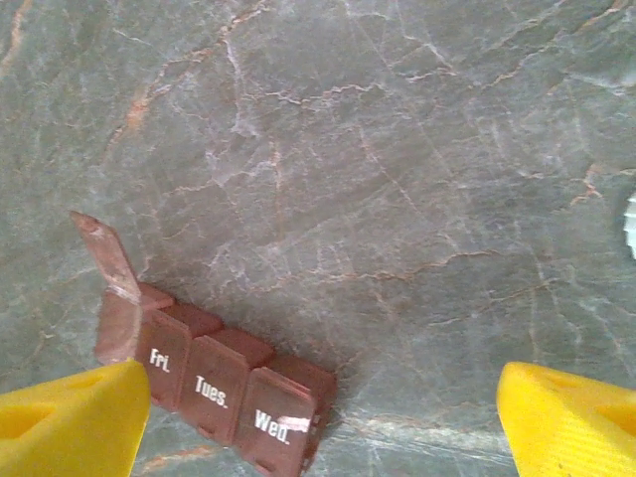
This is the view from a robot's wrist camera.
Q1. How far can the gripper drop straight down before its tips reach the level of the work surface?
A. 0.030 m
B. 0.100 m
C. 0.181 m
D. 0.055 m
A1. D. 0.055 m

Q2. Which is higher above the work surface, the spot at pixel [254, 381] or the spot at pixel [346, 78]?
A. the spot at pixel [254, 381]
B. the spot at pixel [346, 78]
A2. A. the spot at pixel [254, 381]

